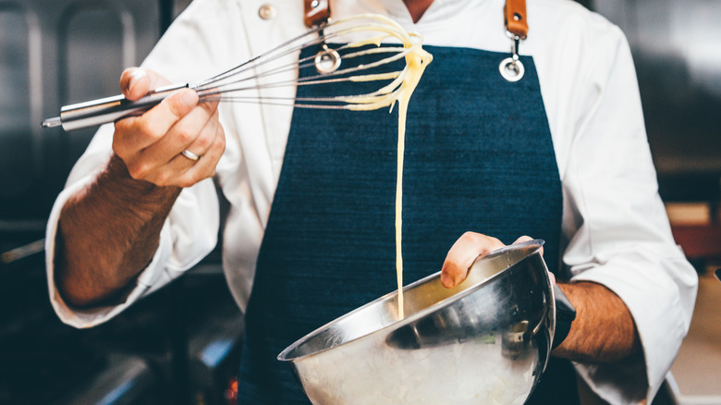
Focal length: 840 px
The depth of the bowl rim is 65 centimetres.
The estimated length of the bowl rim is 22 centimetres.
